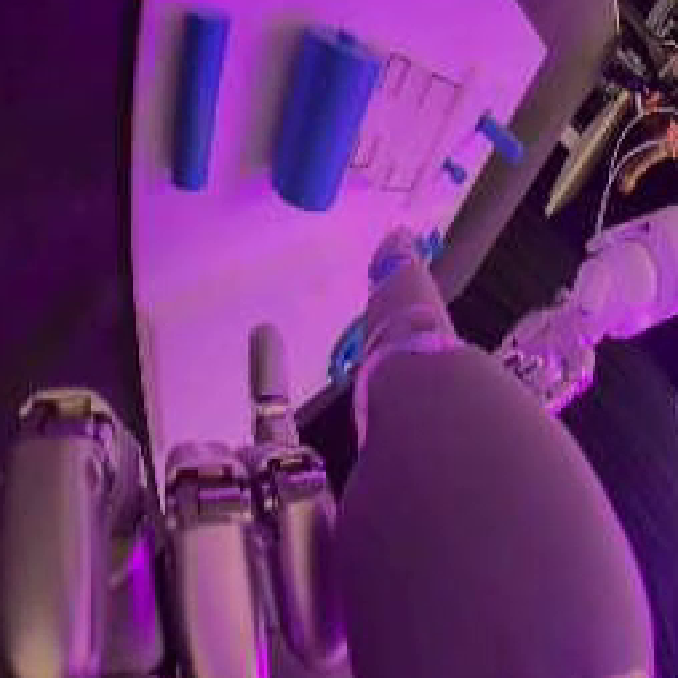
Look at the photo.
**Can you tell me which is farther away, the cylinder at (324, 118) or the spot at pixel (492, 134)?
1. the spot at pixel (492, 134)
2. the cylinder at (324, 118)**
1. the spot at pixel (492, 134)

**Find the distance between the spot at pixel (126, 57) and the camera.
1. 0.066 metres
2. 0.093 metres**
2. 0.093 metres

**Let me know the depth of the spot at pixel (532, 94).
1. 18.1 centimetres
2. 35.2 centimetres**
2. 35.2 centimetres

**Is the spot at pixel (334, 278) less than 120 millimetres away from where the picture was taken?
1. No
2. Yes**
1. No

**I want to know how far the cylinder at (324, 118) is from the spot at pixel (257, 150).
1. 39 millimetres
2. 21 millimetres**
1. 39 millimetres

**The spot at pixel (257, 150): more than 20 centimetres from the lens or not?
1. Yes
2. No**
2. No

